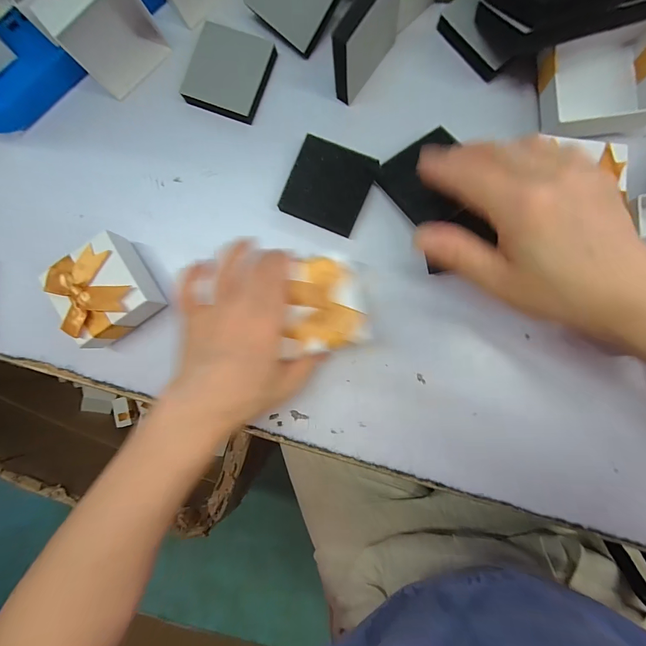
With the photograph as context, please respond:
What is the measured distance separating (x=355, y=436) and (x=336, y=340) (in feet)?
0.297

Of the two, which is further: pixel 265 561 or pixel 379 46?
pixel 265 561

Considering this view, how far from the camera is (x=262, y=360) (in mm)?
231

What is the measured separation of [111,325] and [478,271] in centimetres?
27.0

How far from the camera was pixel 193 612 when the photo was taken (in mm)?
1010

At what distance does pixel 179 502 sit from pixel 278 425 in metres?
0.095

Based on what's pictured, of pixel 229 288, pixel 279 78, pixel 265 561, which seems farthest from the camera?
pixel 265 561

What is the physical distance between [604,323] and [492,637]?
7.84 inches

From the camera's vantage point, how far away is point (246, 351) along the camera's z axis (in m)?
0.227

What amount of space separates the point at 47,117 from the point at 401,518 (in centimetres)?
56.4

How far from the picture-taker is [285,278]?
0.814 ft

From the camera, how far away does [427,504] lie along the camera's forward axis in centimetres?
42.3

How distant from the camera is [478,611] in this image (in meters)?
0.232

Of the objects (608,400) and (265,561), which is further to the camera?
(265,561)

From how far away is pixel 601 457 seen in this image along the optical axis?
270 millimetres

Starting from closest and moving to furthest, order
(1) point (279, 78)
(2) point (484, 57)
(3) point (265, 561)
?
1. (2) point (484, 57)
2. (1) point (279, 78)
3. (3) point (265, 561)

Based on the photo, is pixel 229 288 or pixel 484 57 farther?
pixel 484 57

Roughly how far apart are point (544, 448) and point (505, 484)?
0.139 feet

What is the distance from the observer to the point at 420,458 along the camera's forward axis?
28.1cm

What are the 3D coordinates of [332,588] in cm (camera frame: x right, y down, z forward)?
(1.1, 32.5, 41.8)

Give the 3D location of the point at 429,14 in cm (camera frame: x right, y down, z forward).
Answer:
(8.6, -25.0, 27.6)

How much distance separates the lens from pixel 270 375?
0.235 m

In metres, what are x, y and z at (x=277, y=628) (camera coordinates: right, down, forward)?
(-0.145, 0.973, 1.086)
